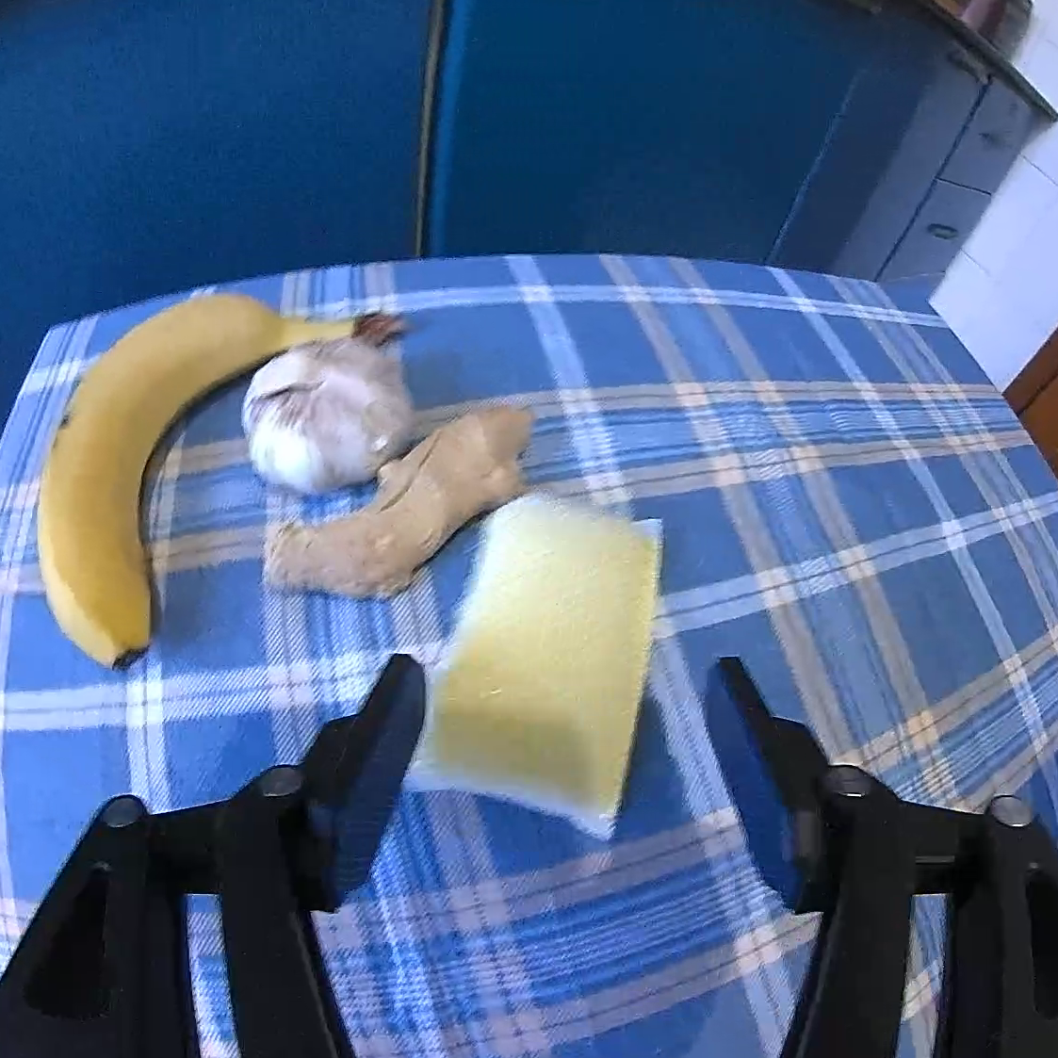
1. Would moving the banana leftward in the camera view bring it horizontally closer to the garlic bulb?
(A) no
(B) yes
A
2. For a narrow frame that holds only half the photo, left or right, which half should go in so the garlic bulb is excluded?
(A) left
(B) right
B
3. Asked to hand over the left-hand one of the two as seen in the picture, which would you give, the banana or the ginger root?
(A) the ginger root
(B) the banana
B
